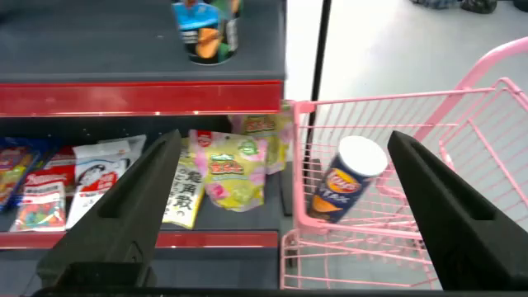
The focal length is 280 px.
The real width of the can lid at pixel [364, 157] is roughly seven centimetres.
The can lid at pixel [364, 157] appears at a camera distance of forty centimetres.
